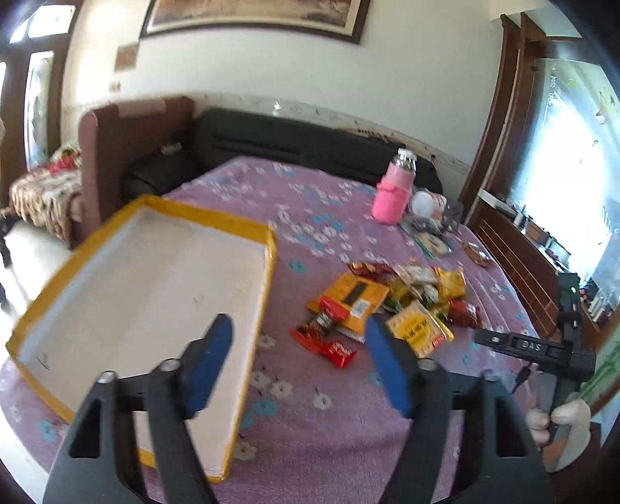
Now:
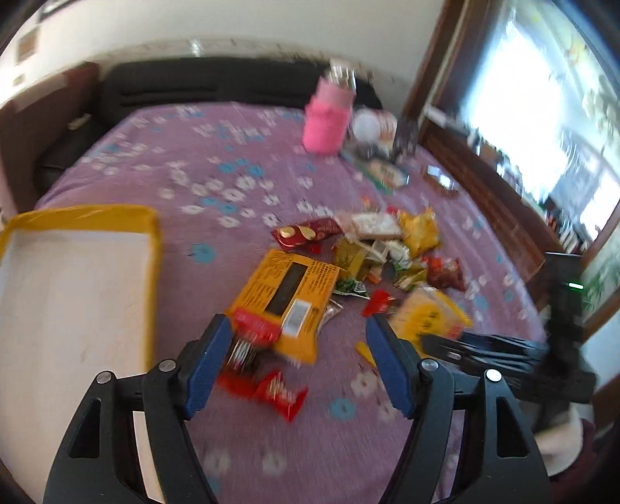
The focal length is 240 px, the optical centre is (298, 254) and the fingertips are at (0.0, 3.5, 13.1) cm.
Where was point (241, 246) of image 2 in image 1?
[324, 269]
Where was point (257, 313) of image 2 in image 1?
[336, 301]
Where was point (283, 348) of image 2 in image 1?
[349, 323]
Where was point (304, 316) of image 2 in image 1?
[365, 307]
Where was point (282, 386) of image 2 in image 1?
[341, 346]
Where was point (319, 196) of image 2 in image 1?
[380, 251]
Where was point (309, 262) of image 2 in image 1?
[370, 282]
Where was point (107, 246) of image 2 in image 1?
[229, 244]
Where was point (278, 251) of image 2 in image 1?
[349, 274]
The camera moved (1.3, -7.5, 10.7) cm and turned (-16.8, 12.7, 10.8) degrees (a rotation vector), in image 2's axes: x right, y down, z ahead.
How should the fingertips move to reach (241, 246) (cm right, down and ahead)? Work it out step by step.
Same point in image 1: (324, 269)
Lens distortion: small
With the camera's turn undone = (324, 269) rotated by (16.8, -12.7, -10.8) degrees = (266, 198)
Disparity in y = 198 - 246 = -48 px
Pixels from centre = 198 - 254 = -56 px
Depth = (focal length * move down - pixels from centre * move ahead) / disparity = (240 * (-7.5) - (-56) * 10.7) / (-48) = (-1800 - (-599.2)) / (-48) = -1200.8 / (-48) = 25.0 cm
Right of the camera ~ -6.1 cm
Down from the camera ~ -0.9 cm
From the fingertips = (right, down, depth) - fingertips = (-6.1, -0.9, 25.0) - (0.0, 3.5, 13.1) = (-6.1, -4.4, 11.9) cm
Between the fingers? no
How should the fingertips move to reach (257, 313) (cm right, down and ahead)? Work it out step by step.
Same point in image 1: (336, 301)
Lens distortion: small
With the camera's turn undone = (336, 301) rotated by (16.8, -12.7, -10.8) degrees = (284, 227)
Disparity in y = 227 - 313 = -86 px
Pixels from centre = 227 - 254 = -27 px
Depth = (focal length * move down - pixels from centre * move ahead) / disparity = (240 * (-7.5) - (-27) * 10.7) / (-86) = (-1800 - (-288.9)) / (-86) = -1511.1 / (-86) = 17.6 cm
Right of the camera ~ -3.1 cm
Down from the camera ~ 4.5 cm
From the fingertips = (right, down, depth) - fingertips = (-3.1, 4.5, 17.6) - (0.0, 3.5, 13.1) = (-3.1, 1.0, 4.5) cm
Between the fingers? no
